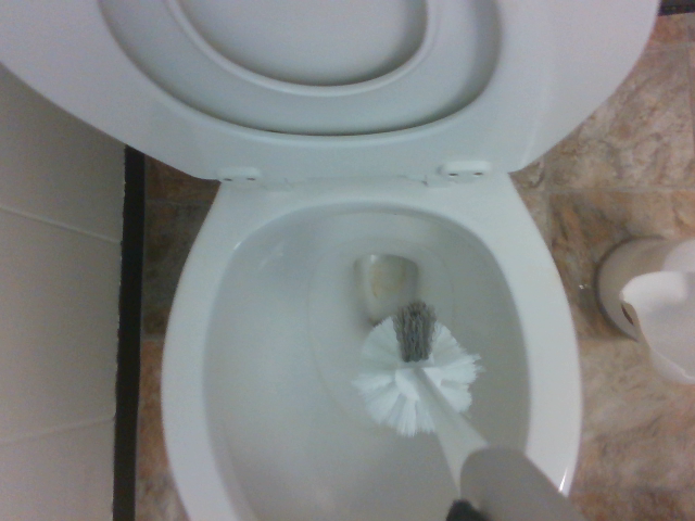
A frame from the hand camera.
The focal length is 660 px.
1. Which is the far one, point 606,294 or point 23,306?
point 606,294
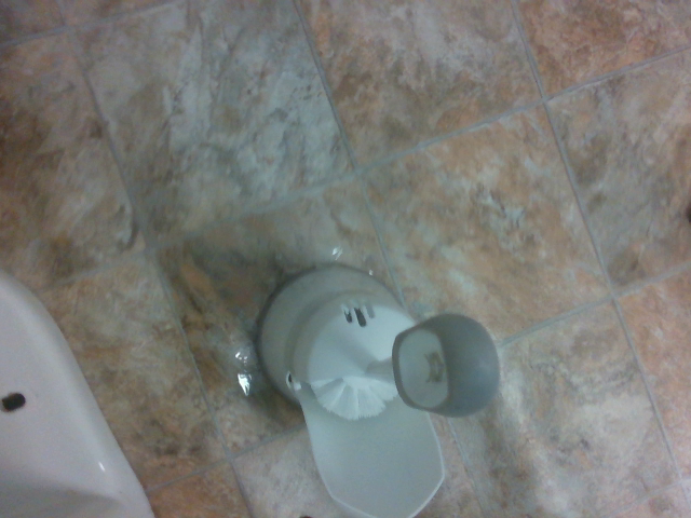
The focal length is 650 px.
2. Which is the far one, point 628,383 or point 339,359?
point 628,383
